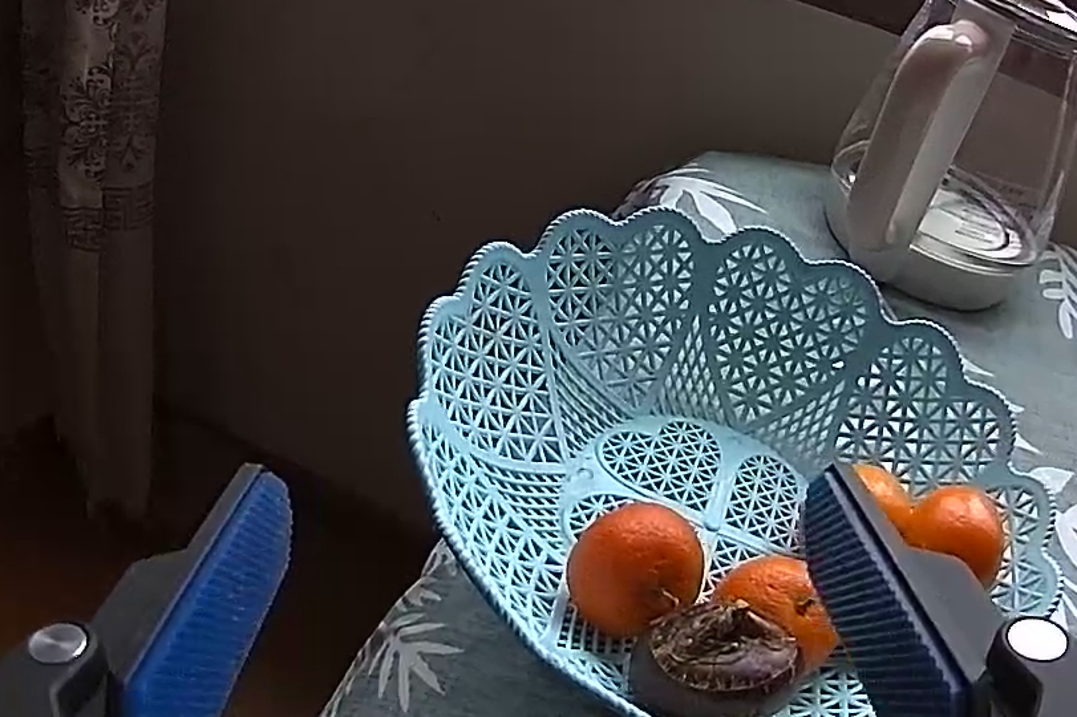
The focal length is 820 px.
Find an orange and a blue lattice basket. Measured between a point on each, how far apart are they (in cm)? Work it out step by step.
Orange: pixel (632, 566), depth ~ 20.9 cm
Blue lattice basket: pixel (596, 368), depth ~ 30.4 cm
Difference across the image ~ 4.3 cm
Depth difference = 30.4 - 20.9 = 9.5 cm
Straight-line distance = sqrt(difference across the image**2 + depth difference**2) = sqrt(4.3**2 + 9.5**2) = 10.4 cm
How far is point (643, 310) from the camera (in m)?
0.315
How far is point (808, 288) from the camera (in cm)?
32.1
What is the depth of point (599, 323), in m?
0.306
